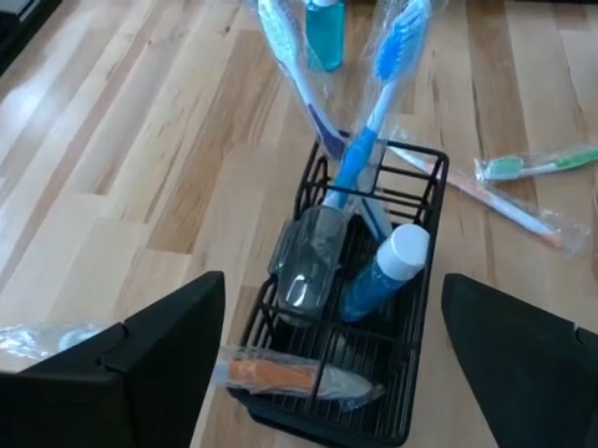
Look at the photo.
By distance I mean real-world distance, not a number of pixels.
Checking: how far is the spot at pixel <348, 335> from the spot at pixel <152, 100>? -> About 0.30 meters
please estimate depth for the spot at pixel <49, 115> -> About 0.40 meters
From the camera, how far is the spot at pixel <538, 209>? -> About 0.31 meters
What distance separates the spot at pixel <361, 393> from the spot at pixel <49, 115>? -> About 0.39 meters
Along the viewing direction, how far away is the spot at pixel <391, 75>? -> About 0.18 meters
